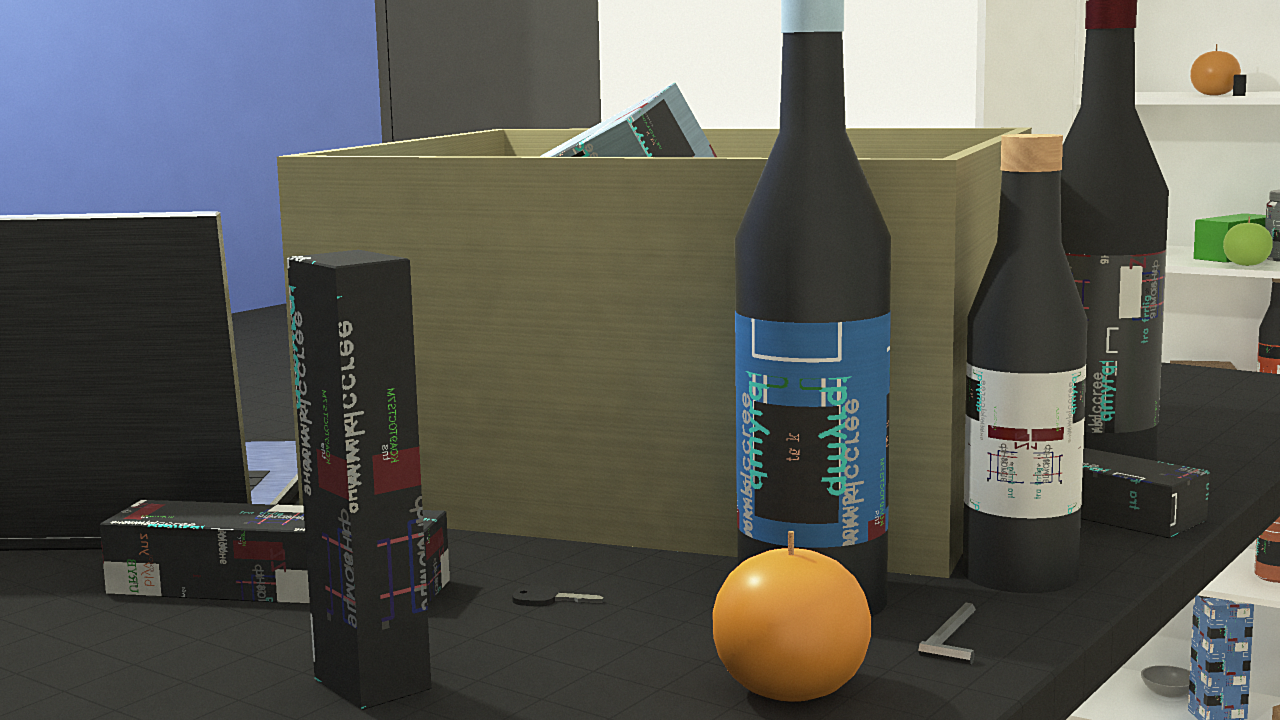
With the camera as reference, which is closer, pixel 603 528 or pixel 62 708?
pixel 62 708

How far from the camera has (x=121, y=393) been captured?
0.872m

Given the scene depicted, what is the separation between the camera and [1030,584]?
0.799m

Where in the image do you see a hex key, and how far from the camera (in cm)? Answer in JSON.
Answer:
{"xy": [944, 634], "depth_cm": 73.4}

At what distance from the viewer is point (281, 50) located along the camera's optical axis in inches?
68.95

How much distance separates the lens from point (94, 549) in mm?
905

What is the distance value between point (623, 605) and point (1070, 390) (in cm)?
25.0

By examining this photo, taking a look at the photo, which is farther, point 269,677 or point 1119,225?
point 1119,225

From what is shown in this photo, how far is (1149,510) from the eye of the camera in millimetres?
888

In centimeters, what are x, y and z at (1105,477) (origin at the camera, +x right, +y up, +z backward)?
(27.0, -6.8, -90.5)

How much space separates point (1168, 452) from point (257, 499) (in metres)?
0.606

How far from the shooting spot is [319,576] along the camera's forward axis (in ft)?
2.260

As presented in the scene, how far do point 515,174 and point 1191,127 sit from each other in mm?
1994

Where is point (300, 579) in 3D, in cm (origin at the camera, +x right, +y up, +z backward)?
(-17.5, -11.3, -80.4)

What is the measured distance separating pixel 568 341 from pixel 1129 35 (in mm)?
387

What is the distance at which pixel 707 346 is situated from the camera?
0.849 metres

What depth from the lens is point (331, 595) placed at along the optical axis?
68.2cm

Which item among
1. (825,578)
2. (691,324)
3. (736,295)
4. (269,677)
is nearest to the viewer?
(825,578)
